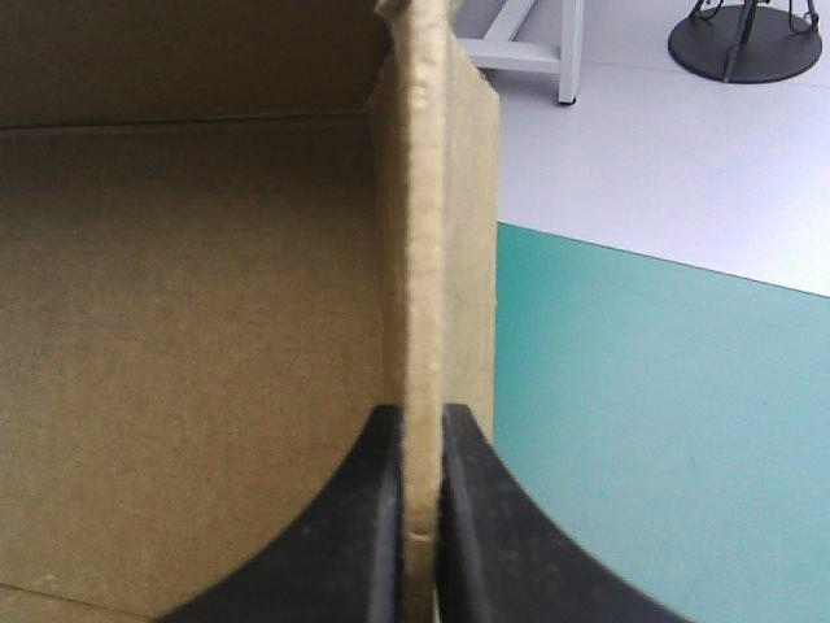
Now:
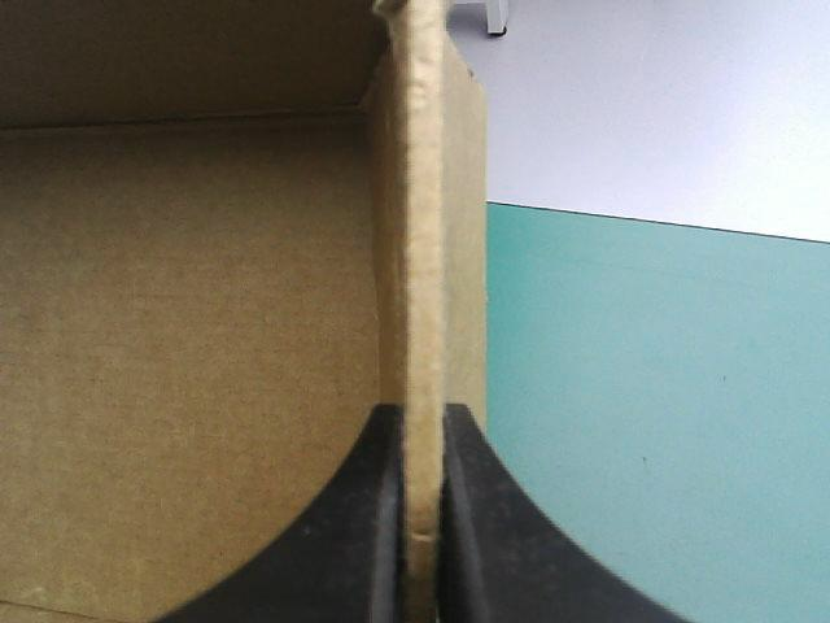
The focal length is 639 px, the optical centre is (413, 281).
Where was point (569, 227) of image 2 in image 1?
[639, 267]
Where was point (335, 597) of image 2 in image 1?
on the gripper
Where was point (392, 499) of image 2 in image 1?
on the gripper
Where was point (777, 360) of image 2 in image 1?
[813, 392]
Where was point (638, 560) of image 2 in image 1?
[681, 534]
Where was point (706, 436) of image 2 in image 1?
[746, 445]
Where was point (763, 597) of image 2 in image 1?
[785, 575]
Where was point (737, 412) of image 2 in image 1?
[775, 429]
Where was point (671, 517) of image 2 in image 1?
[711, 504]
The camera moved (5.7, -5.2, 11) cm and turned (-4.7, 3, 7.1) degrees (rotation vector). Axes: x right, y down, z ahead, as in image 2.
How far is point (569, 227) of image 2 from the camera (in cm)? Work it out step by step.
Same point in image 1: (639, 267)
Lens distortion: small
Corrected for the turn = (639, 267) rotated by (4.7, -3, -7.1) degrees = (597, 190)
Disparity in y = 190 − 227 = -37 px
Pixels from centre = 190 − 281 = -91 px
Depth = (focal length × move down − pixels from centre × move ahead) / disparity = (639 × (-5.2) − (-91) × 11) / (-37) = (-3322.8 − (-1001)) / (-37) = -2321.8 / (-37) = 62.8 cm
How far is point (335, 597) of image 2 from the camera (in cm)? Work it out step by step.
Same point in image 1: it moves with the camera, so can't triangulate
Estimated depth ≈ 6.2 cm
